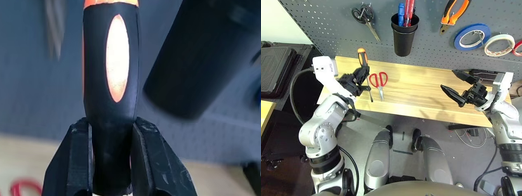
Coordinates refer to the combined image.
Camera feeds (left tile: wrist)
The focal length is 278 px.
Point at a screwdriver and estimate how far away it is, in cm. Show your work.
Position in the image: (111, 70)
Edges: (83, 103), (135, 103)
Apparent size = 135 - 83 = 52 px
Actual size ≈ 2.1 cm
Distance = focal length * actual size / apparent size = 278 * 2.1 / 52 = 11.2 cm
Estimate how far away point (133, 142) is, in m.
0.111
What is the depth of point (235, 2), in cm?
18.2
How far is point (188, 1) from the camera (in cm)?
20.6
